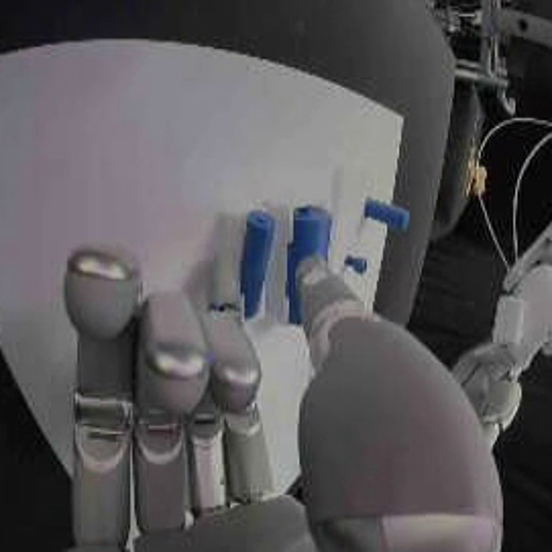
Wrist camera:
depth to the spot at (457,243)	88 inches.
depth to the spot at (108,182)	4 inches.
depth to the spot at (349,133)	9 inches.
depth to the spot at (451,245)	85 inches.
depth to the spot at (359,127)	9 inches.
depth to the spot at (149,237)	5 inches.
